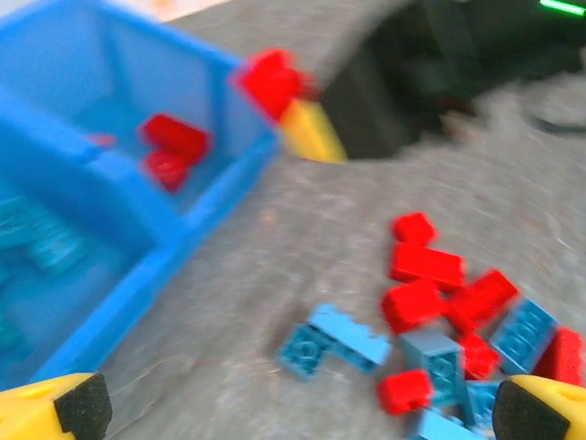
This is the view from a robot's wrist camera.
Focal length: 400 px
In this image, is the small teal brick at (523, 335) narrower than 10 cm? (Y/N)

Y.

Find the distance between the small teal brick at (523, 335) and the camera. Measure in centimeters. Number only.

33.8

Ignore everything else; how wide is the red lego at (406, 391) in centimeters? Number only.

3.9

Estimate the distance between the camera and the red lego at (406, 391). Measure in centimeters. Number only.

29.1

